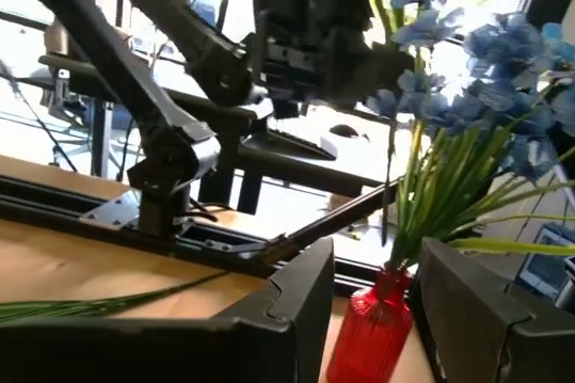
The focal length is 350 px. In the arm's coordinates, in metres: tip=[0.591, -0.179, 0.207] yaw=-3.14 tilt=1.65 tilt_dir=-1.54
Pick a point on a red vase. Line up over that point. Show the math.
Red vase: pixel (372, 328)
Going straight down, the gripper lands: below the picture
Gap right in the picture ≈ 0.053 m
Gap up in the picture ≈ 0.138 m
Picture right, in the arm's axes = (cos(yaw), sin(yaw)) = (cos(-3.14), sin(-3.14)) = (-1.000, -0.002)
Picture up, in the arm's axes = (-sin(yaw), cos(yaw)) = (0.002, -1.000)
Move = gap right * picture right + gap up * picture up = 0.053 * (-1.000, -0.002) + 0.138 * (0.002, -1.000) = (-0.053, -0.138) m
New position = tip + move = (0.591, -0.179) + (-0.053, -0.138) = (0.538, -0.317) m
Length of the move = sqrt((-0.053)^2 + (-0.138)^2) = 0.148 m
Lined up before moving (within 0.02 m)? 0.148 >= 0.02, so no
